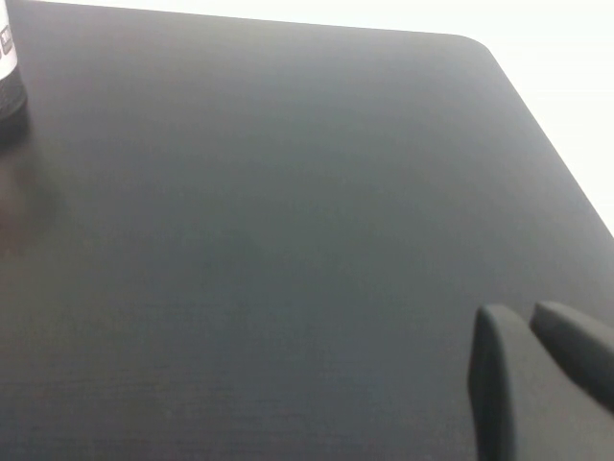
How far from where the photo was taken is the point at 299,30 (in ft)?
1.762

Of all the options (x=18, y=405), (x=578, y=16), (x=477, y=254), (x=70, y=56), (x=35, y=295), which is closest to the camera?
(x=18, y=405)

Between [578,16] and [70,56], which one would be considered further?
[578,16]

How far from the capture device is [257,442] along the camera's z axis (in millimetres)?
236

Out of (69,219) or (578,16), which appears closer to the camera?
(69,219)

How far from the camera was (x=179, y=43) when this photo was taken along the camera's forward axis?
485 mm

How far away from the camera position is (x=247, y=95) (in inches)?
17.23

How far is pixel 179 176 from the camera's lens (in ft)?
1.168

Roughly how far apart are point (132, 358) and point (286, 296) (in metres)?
0.081

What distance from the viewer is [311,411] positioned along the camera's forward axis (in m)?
0.249

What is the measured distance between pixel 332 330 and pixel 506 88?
0.323 metres

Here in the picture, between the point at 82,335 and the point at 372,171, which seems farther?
the point at 372,171

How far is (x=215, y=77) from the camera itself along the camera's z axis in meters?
0.452

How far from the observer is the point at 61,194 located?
32.9 cm

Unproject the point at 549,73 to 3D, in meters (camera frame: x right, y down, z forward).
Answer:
(0.236, -0.154, 0.550)

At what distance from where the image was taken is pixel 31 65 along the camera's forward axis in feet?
1.404

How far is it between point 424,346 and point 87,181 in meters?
0.212

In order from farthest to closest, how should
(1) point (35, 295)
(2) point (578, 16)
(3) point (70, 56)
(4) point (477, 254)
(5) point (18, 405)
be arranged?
(2) point (578, 16) > (3) point (70, 56) > (4) point (477, 254) > (1) point (35, 295) > (5) point (18, 405)

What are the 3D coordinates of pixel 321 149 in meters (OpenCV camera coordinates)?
(0.016, -0.060, 0.398)

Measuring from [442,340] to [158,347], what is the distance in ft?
0.451

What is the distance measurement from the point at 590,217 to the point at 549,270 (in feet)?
0.237

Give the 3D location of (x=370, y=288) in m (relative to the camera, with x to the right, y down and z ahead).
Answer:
(0.038, 0.028, 0.307)

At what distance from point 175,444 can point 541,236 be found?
0.823 ft
